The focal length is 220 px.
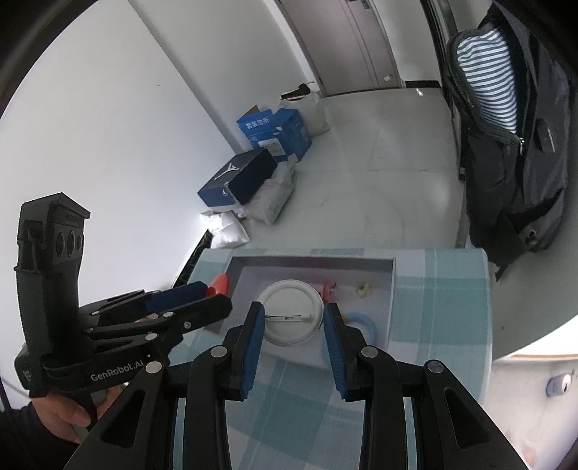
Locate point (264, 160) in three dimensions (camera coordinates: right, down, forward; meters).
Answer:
(-0.156, -0.449, 1.040)

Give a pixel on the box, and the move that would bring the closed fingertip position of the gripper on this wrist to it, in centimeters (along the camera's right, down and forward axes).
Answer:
[310,262], offset (1.4, -2.5, 9.1)

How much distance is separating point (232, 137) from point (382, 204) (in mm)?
959

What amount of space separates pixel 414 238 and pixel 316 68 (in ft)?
6.827

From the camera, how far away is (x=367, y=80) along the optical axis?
1.624 m

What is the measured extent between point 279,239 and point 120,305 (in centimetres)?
84.2

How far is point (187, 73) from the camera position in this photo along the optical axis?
0.832 meters

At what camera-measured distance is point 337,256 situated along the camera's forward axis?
199mm

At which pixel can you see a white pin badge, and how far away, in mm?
(290, 313), 129 mm

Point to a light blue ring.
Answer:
(365,321)

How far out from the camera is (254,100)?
128.6 cm

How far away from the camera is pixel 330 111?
1.621 metres

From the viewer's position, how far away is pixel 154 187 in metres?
0.856

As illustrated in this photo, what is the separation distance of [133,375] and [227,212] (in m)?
1.049

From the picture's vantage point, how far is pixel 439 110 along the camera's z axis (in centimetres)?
109.8

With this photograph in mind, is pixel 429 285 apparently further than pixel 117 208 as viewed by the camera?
No

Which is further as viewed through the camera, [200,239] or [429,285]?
[200,239]

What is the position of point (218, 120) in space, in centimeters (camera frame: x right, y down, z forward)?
(-45.5, -76.5, 109.0)

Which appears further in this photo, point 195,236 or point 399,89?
point 399,89

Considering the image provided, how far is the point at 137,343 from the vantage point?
0.270 feet
